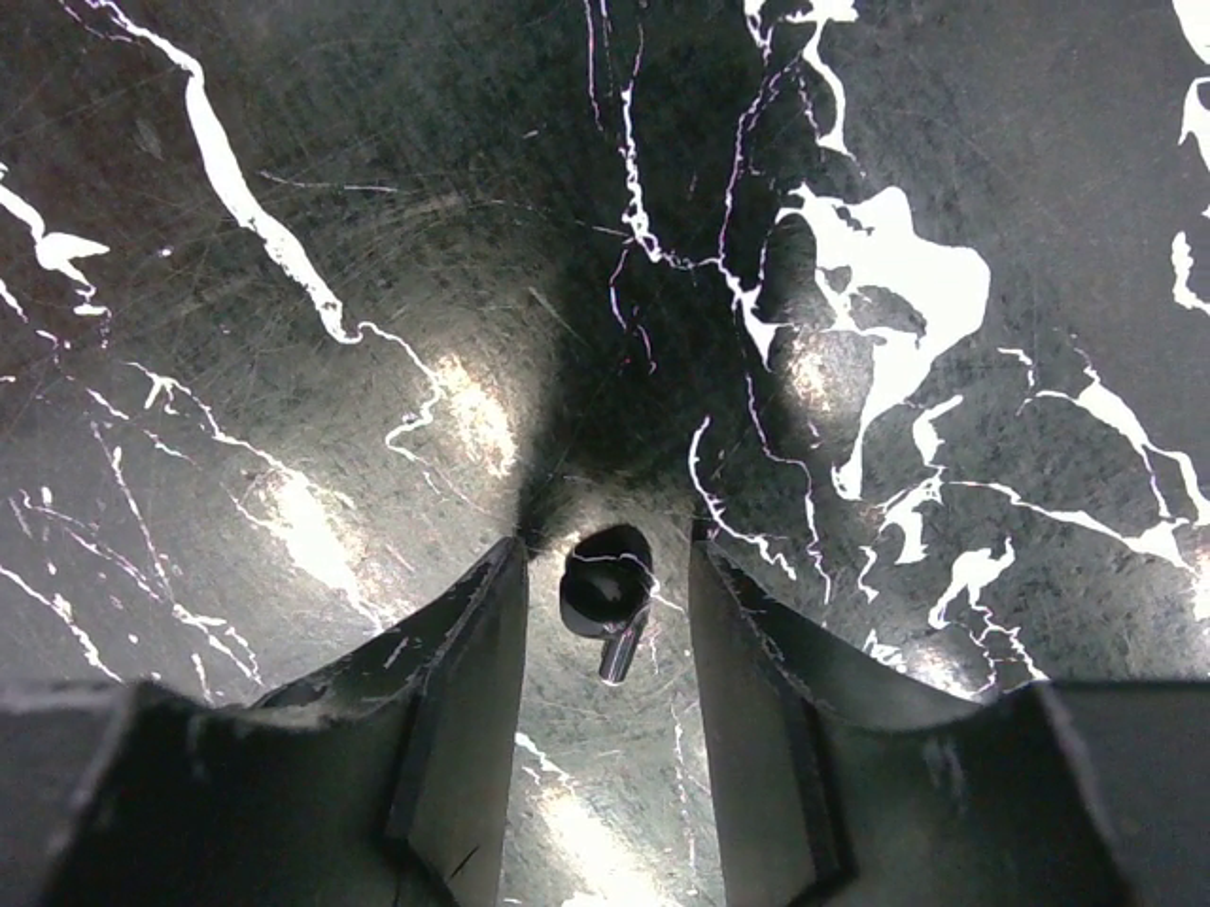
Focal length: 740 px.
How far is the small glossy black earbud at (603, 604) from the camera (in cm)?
15.0
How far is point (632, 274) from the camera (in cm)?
12.8
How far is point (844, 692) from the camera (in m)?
0.075
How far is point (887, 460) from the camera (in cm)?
14.0
